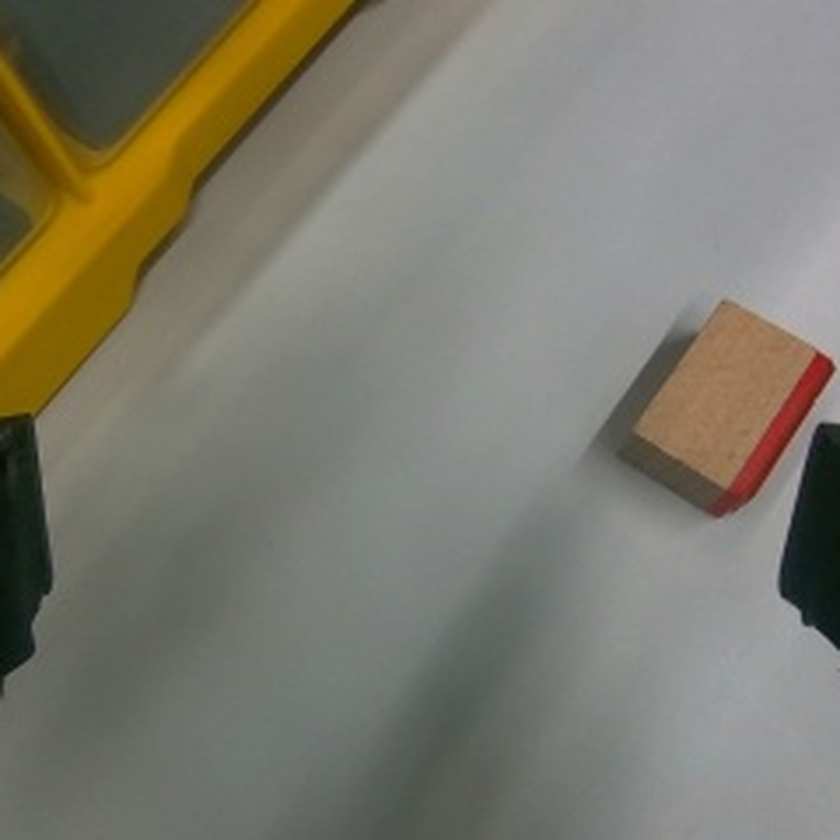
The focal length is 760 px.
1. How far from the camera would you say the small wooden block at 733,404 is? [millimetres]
Estimated at 144 millimetres.
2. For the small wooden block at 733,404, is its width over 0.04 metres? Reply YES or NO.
NO
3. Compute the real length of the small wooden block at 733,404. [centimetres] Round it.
4 centimetres, roughly.
